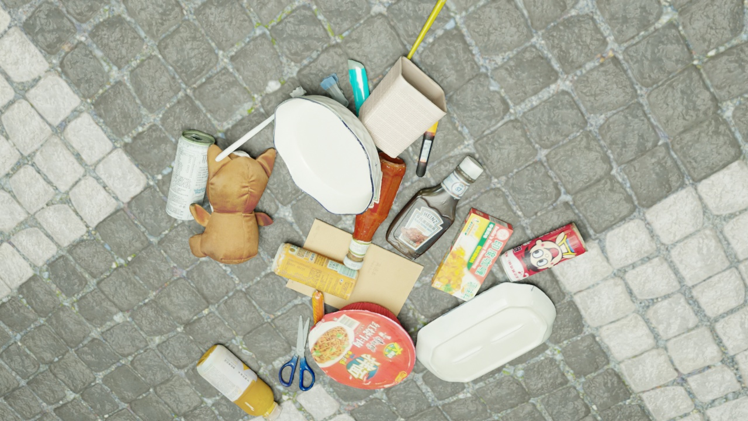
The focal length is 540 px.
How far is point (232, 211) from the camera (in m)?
0.83
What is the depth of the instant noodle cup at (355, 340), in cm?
97.5
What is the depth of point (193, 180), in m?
0.88
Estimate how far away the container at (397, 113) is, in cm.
80.4
